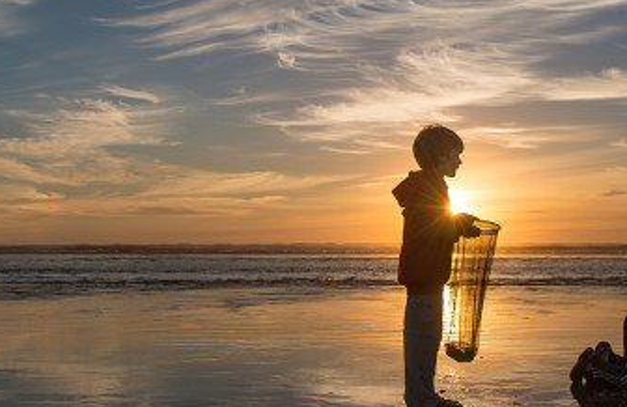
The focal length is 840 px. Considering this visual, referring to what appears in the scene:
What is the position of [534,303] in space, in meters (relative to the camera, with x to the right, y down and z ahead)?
(4.58, 2.05, 17.35)

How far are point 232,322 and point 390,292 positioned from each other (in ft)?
30.3

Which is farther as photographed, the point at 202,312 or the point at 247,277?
the point at 247,277

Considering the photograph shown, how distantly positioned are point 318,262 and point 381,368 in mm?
44910

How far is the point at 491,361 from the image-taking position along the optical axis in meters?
9.10

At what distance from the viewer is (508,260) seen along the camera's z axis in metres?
49.4

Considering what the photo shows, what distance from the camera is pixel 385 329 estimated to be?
1234 centimetres

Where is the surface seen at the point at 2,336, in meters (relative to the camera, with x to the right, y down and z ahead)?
(-4.01, 1.70, 11.41)

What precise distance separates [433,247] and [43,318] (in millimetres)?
9512

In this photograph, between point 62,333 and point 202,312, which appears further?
point 202,312

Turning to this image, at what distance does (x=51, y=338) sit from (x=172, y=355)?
8.16 ft

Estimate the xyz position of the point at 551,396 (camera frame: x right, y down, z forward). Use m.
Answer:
(1.95, 1.57, 6.95)

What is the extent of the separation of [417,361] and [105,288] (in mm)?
19522

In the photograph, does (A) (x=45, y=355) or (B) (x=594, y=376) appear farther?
(A) (x=45, y=355)

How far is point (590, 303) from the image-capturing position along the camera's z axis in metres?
17.3

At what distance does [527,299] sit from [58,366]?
12.2 m

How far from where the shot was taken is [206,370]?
27.7ft

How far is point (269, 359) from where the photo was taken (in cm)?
921

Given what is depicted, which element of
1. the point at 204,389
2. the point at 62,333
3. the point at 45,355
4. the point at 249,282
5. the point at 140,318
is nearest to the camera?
the point at 204,389

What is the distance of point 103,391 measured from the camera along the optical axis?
7360 millimetres

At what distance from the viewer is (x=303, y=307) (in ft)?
55.3

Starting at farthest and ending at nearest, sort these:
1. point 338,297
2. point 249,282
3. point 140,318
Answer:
1. point 249,282
2. point 338,297
3. point 140,318

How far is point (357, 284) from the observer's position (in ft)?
88.8
